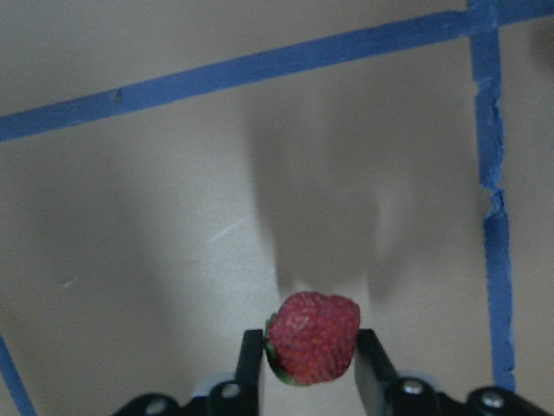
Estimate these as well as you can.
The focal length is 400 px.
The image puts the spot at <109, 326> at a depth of 188 mm.
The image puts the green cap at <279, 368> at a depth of 145 mm.
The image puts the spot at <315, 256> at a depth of 169 mm.
